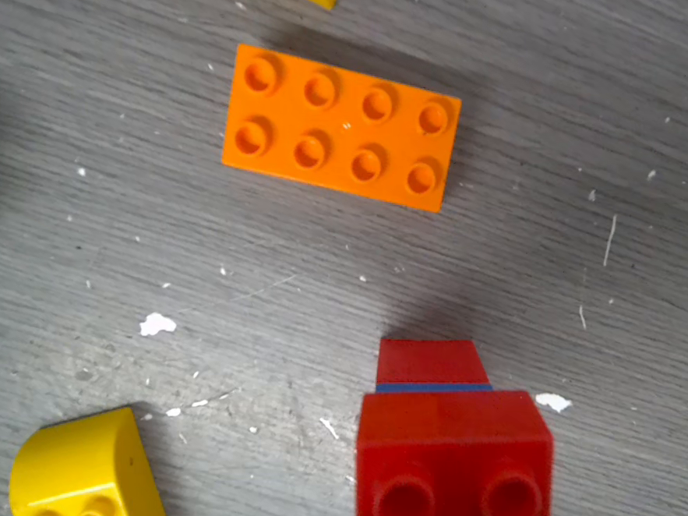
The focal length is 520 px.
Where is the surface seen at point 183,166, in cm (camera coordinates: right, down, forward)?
(-4.5, -2.5, 16.8)

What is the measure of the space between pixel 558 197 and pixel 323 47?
0.081m

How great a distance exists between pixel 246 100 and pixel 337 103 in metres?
0.022

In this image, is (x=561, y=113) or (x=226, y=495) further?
(x=226, y=495)

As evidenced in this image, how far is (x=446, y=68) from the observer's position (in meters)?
0.152

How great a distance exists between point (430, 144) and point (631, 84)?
0.068 metres

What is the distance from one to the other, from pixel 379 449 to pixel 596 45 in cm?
12.8

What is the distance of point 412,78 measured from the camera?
15.4 cm

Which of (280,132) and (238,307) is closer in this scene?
(280,132)

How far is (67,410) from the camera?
0.606ft

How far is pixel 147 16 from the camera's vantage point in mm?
162

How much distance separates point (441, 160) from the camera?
0.442 feet

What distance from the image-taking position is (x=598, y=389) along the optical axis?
6.30 inches

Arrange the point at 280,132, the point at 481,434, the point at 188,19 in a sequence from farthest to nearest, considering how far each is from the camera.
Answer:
the point at 188,19 → the point at 280,132 → the point at 481,434

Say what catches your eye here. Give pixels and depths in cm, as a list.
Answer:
- red brick (451, 459): 7.9 cm

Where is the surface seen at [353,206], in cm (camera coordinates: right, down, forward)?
(0.4, -1.4, 16.3)

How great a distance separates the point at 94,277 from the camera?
0.176 metres

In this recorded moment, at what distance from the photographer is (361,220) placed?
0.163 metres
